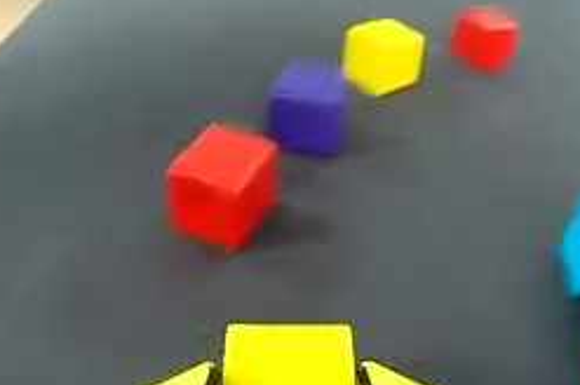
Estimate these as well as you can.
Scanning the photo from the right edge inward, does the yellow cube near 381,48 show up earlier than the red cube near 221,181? yes
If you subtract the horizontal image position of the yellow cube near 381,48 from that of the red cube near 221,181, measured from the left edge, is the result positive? no
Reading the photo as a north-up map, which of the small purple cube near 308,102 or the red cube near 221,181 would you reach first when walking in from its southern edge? the red cube
